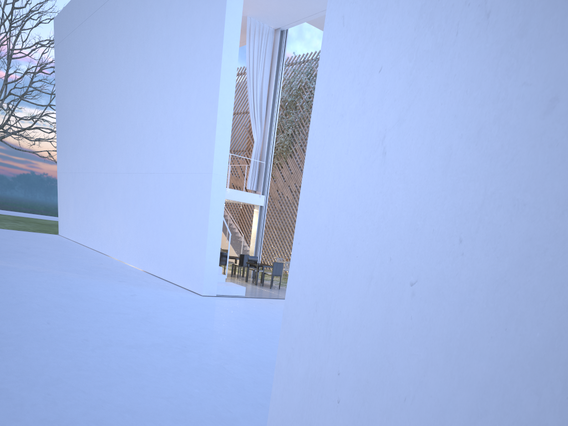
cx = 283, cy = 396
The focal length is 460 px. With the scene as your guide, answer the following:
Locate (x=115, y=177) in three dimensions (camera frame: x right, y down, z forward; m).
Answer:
(-2.82, -3.68, 7.65)

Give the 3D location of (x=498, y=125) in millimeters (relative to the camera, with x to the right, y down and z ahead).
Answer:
(328, -414, 697)

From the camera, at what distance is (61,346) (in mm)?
2956

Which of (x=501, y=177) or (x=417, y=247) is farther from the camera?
(x=417, y=247)

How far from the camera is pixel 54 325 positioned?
3420 millimetres

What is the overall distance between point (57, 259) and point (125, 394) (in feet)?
18.4

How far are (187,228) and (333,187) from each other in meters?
5.26

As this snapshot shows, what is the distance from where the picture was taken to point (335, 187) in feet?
3.21

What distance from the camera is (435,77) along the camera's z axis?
0.77 metres

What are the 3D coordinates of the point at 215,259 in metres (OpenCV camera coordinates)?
(-0.84, -1.68, 5.57)

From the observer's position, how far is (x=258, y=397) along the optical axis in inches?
102

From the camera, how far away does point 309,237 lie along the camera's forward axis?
106 cm

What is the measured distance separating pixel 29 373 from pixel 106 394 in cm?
49

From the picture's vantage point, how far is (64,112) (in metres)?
9.74

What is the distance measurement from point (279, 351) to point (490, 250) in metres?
0.59

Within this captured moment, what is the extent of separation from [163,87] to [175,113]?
1.75 feet

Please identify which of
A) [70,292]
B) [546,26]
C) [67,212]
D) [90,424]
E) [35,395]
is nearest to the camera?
[546,26]

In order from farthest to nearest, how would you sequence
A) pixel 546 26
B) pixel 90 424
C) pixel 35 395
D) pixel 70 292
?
pixel 70 292
pixel 35 395
pixel 90 424
pixel 546 26

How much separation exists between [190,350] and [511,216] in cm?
282

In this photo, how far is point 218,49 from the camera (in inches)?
190

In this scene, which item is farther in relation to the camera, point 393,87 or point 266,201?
point 266,201

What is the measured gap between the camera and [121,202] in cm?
754

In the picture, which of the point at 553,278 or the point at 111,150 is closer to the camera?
the point at 553,278
